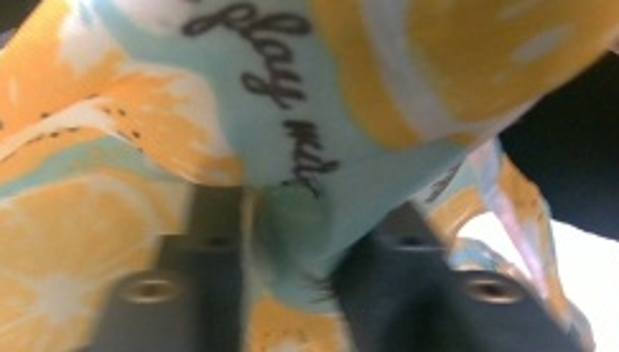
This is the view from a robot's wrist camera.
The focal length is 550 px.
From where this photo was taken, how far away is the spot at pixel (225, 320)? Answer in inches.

About 3.5in

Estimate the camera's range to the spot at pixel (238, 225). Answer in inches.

About 3.8in

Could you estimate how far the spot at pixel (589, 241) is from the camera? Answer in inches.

About 16.0in

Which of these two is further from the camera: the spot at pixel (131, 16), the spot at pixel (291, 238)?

The spot at pixel (291, 238)

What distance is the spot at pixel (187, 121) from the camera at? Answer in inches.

About 3.5in

